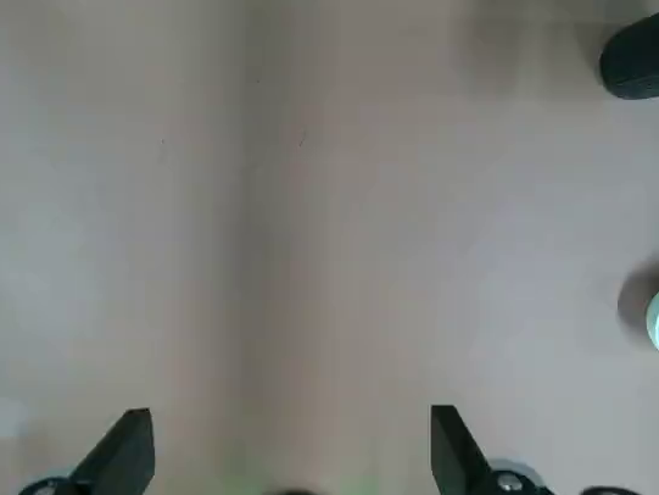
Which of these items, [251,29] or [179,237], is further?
[179,237]

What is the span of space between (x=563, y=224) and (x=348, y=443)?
458mm

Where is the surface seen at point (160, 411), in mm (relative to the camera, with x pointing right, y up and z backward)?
(-262, -254, -725)

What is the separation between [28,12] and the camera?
2.012 ft

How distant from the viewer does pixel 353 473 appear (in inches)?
29.41

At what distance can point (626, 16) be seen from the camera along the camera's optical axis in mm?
620

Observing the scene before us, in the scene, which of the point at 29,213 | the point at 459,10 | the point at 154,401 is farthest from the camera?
the point at 154,401

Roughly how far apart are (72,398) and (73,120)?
42.0 centimetres

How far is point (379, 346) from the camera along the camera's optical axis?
70.7cm

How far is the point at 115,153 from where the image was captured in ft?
2.13

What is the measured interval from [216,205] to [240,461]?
0.41m

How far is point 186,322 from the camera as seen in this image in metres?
0.70

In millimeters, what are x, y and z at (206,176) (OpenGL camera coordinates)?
(-173, 100, -658)

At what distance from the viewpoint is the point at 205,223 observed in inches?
26.38

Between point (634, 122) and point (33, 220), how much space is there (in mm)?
855

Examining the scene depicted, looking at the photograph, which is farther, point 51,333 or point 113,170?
point 51,333

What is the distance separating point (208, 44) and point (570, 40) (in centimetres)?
48.2

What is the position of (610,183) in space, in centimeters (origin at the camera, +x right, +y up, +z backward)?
(39.5, 9.0, -66.3)

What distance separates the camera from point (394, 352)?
709 millimetres

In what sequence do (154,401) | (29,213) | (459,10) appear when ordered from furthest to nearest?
(154,401)
(29,213)
(459,10)

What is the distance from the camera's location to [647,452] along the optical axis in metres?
0.74

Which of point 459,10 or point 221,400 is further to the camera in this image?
point 221,400

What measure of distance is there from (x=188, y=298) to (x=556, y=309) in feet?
1.78
